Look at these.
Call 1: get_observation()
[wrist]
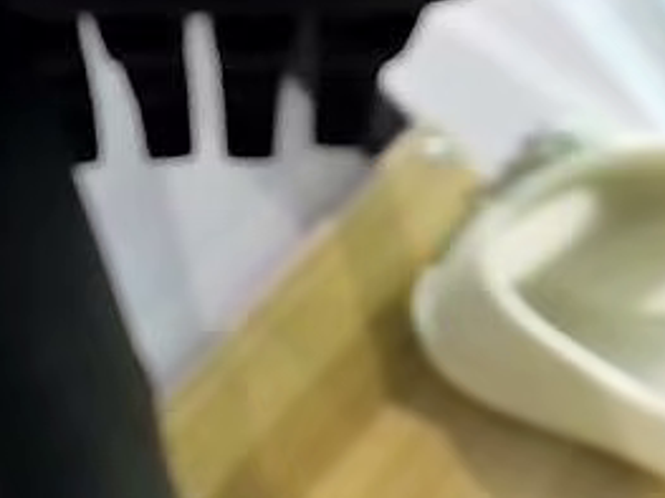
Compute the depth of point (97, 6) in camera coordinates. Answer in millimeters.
Approximately 65 millimetres.

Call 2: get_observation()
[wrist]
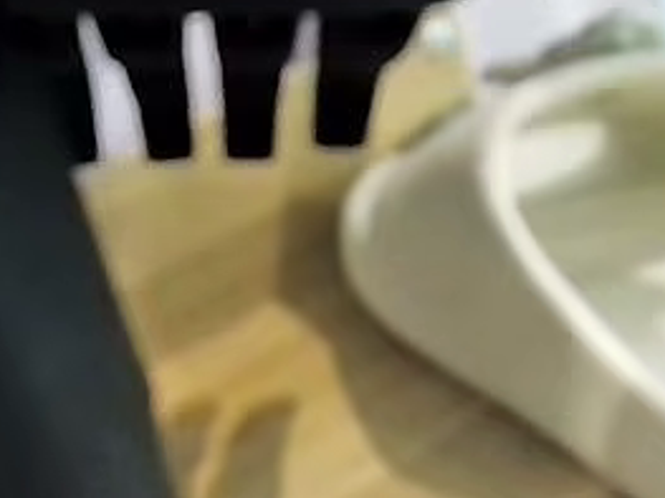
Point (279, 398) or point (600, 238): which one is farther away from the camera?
Farther: point (279, 398)

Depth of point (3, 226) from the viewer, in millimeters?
The camera is 63 millimetres from point (3, 226).

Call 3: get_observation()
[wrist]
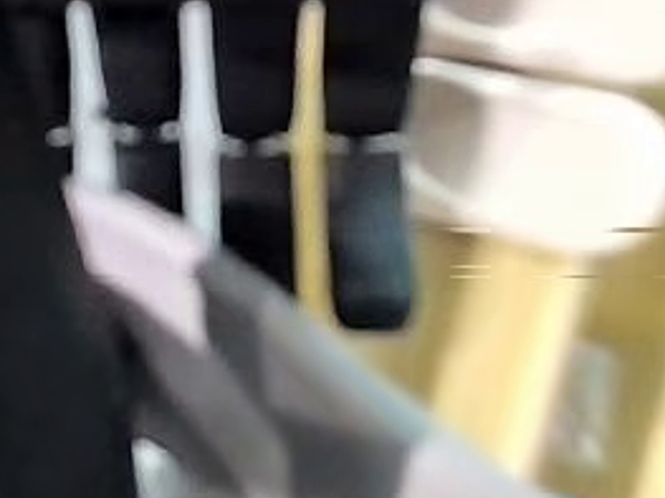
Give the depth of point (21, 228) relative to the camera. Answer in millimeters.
Estimated at 64 millimetres.

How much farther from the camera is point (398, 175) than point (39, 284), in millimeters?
Around 61 millimetres, I think.

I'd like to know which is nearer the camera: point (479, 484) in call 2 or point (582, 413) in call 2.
That would be point (582, 413) in call 2.

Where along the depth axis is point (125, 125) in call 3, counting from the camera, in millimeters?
Somewhere near 124 millimetres.

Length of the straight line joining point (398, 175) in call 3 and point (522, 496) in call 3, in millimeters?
My estimate is 52 millimetres.

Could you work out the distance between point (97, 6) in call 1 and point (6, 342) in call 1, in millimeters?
About 31 millimetres, straight-line.

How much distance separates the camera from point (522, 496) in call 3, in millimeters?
Looks like 102 millimetres.

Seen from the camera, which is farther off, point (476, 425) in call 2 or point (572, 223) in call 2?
point (476, 425) in call 2

